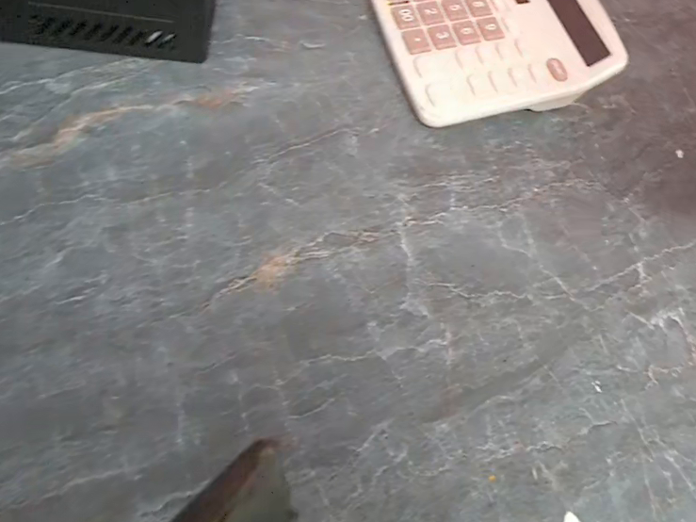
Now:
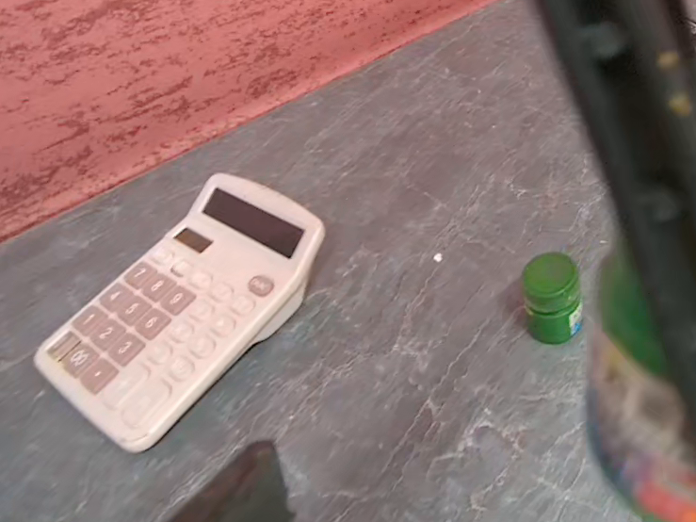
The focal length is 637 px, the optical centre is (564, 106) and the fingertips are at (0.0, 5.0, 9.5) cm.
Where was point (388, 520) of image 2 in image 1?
[585, 330]
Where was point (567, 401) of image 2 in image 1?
out of view
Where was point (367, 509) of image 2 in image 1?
[572, 308]
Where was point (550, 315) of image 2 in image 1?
out of view
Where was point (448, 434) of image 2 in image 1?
[647, 303]
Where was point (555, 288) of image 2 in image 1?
out of view
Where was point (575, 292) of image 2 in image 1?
out of view
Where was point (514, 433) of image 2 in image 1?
out of view
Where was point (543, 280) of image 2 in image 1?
out of view
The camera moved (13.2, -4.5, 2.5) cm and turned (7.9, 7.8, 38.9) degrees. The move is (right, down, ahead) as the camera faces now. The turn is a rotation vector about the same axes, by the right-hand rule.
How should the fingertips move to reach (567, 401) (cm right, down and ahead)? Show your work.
In image 1: out of view, so can't triangulate
Depth ≈ 33.7 cm
Right of the camera ≈ 0.2 cm
Down from the camera ≈ 14.6 cm
Offset = (right, down, depth) - fingertips = (0.2, 14.6, 33.7) - (0.0, 5.0, 9.5) = (0.2, 9.6, 24.2) cm
Between the fingers? no
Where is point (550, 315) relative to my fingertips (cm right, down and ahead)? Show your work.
In image 1: out of view, so can't triangulate
Depth ≈ 35.7 cm
Right of the camera ≈ -0.8 cm
Down from the camera ≈ 10.9 cm
Offset = (right, down, depth) - fingertips = (-0.8, 10.9, 35.7) - (0.0, 5.0, 9.5) = (-0.8, 5.9, 26.2) cm
Between the fingers? no
